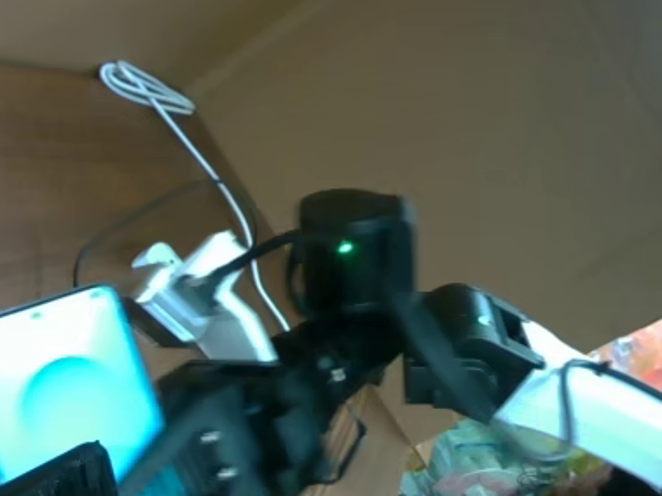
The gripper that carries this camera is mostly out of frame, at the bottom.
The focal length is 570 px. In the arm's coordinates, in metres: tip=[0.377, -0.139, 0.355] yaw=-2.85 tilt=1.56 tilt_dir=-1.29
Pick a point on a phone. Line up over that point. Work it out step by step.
Phone: pixel (44, 365)
Where the gripper would land: left of the image
Offset right in the image ≈ -0.029 m (measured in the arm's xy plane; from this camera angle, the point appears right of the landing spot)
Offset up in the image ≈ 0.116 m
Image right, in the arm's axes = (cos(yaw), sin(yaw)) = (cos(-2.85), sin(-2.85)) = (-0.958, -0.287)
Image up, in the arm's axes = (-sin(yaw), cos(yaw)) = (0.287, -0.958)
Move = offset right × image right + offset up × image up = -0.029 × (-0.958, -0.287) + 0.116 × (0.287, -0.958) = (0.061, -0.103) m
New position = tip + move = (0.377, -0.139) + (0.061, -0.103) = (0.438, -0.242) m
Length of the move = √(0.061² + (-0.103)²) = 0.120 m
Already lined up (within 0.02 m)? 0.120 ≥ 0.02, so no
